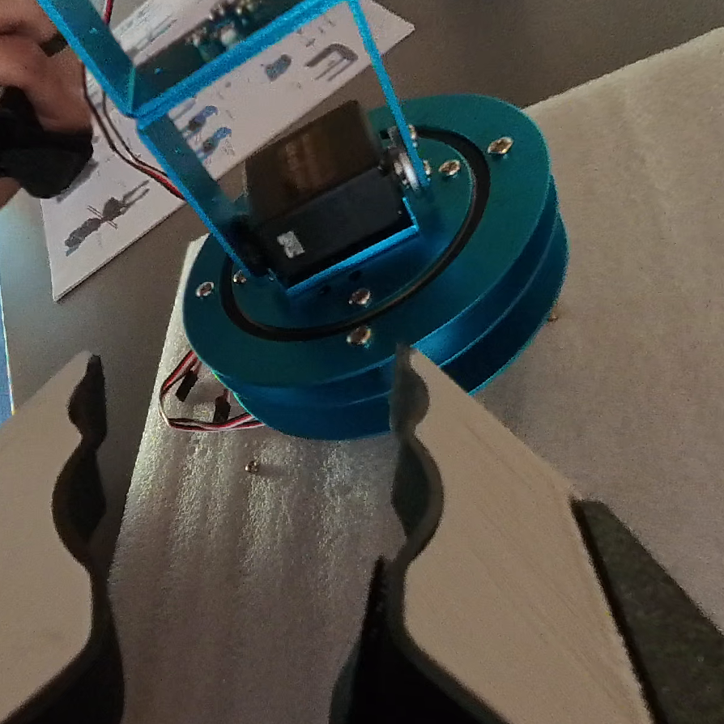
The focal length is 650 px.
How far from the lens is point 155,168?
464 mm

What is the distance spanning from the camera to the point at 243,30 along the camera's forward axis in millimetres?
148

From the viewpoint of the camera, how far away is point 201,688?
21.4 cm

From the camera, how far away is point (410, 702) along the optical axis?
70 mm

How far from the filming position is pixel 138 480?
0.934 ft

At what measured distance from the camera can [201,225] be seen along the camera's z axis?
39.6cm

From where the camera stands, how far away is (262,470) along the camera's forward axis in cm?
26.0
